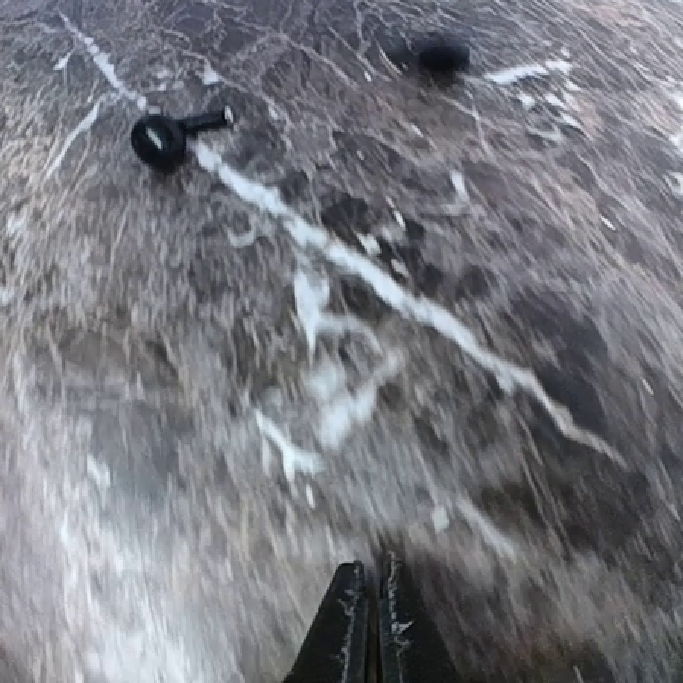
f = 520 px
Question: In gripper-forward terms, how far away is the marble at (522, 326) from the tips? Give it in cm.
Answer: Approx. 5.2 cm.

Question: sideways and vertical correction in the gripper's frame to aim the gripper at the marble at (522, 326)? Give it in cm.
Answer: 3.7 cm right / 3.1 cm up.

